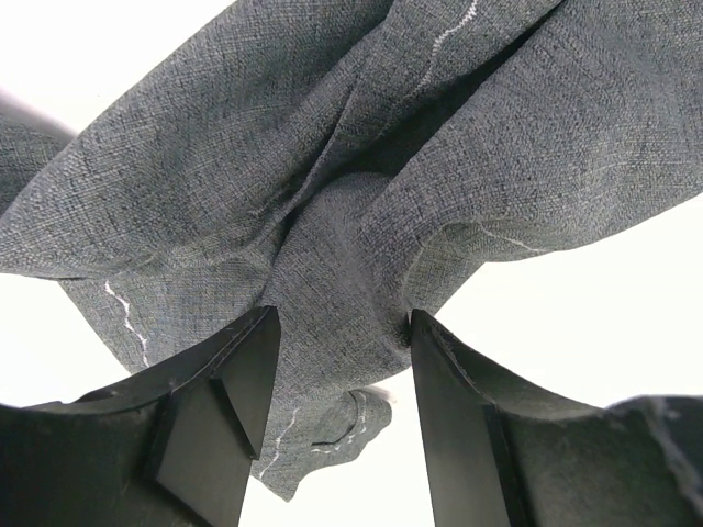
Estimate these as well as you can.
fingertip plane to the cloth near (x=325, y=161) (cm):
3.8
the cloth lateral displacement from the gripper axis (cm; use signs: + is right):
-0.5
